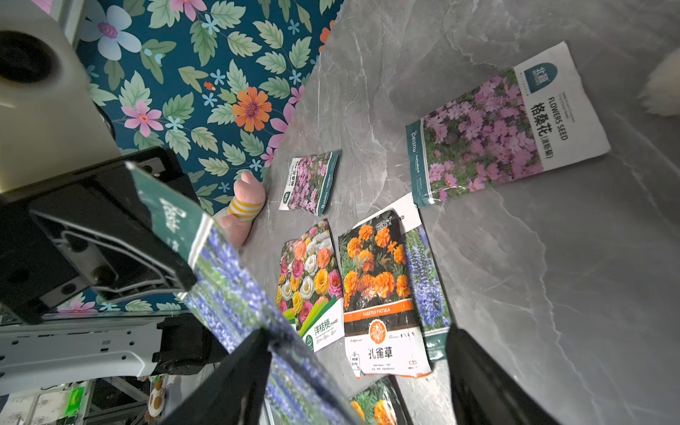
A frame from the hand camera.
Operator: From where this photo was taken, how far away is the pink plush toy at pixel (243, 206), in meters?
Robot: Somewhere near 0.564 meters.
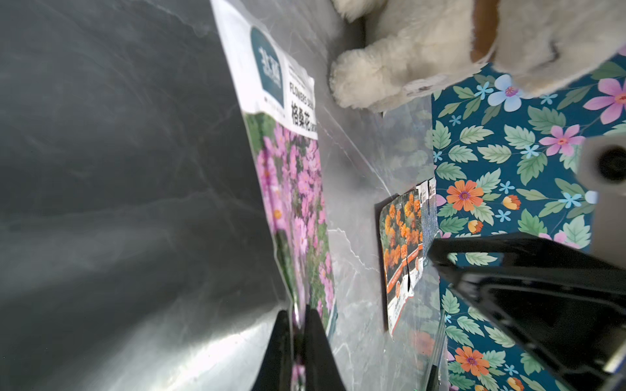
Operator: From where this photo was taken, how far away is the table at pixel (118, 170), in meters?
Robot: Somewhere near 0.086 meters.
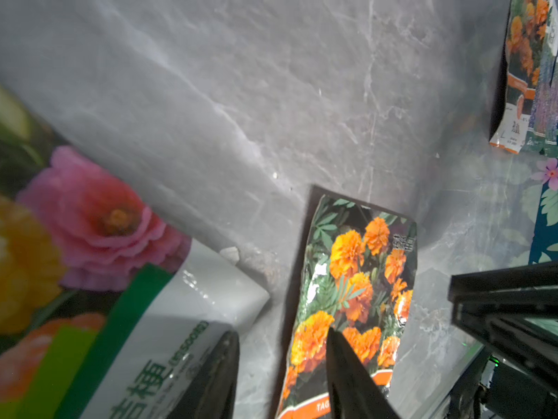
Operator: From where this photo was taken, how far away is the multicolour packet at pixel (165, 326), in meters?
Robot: Somewhere near 0.077 meters.
